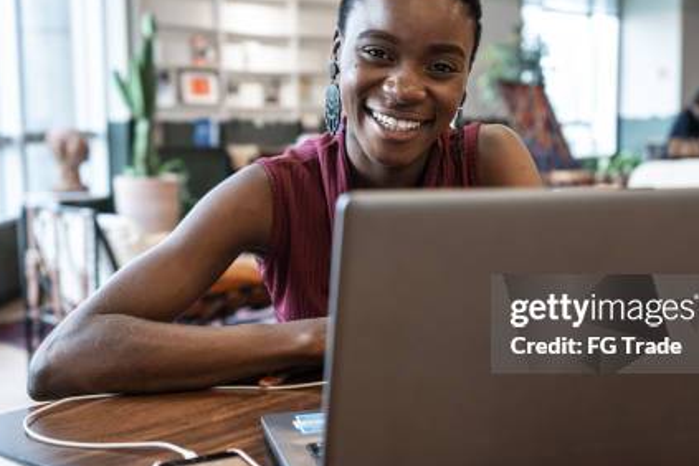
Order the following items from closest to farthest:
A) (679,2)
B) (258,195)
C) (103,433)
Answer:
(103,433), (258,195), (679,2)

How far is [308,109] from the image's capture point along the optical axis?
860cm

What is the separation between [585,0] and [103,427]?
41.3 feet

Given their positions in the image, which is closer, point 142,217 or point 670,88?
point 142,217

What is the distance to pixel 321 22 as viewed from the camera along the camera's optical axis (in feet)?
27.9

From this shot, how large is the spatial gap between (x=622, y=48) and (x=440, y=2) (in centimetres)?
1294

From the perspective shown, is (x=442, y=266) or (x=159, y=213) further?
(x=159, y=213)

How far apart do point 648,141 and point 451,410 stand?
1248 centimetres

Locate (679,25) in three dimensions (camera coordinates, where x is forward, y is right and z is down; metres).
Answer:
(12.41, 5.10, -3.20)

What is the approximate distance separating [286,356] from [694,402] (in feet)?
1.83

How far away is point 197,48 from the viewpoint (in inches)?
306

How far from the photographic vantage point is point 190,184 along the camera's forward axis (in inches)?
313

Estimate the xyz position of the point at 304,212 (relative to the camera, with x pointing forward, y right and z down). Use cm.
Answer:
(129, -7, -3)

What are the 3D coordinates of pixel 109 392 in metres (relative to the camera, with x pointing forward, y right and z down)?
(1.10, -0.31, 0.21)

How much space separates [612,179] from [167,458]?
16.7 feet

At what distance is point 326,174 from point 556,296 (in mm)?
749

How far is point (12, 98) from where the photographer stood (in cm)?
557

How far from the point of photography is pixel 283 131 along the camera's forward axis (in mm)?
8360

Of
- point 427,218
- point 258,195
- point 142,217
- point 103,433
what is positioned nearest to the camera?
point 427,218

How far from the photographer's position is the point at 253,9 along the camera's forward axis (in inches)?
318

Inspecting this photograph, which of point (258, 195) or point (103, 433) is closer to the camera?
point (103, 433)

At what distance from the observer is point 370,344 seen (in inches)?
22.1

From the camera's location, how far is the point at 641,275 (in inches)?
23.3
